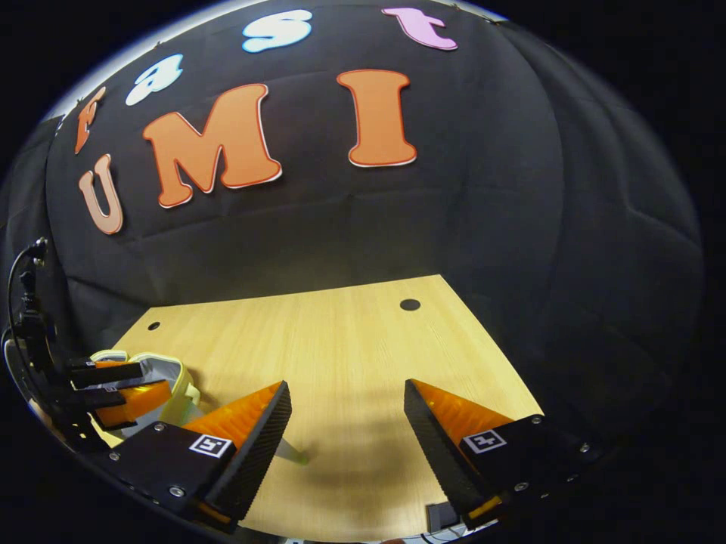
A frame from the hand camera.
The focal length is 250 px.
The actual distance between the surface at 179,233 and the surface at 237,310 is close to 12.3 inches.
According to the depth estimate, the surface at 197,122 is 14.2 inches from the camera.
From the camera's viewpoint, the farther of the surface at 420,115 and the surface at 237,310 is the surface at 237,310.
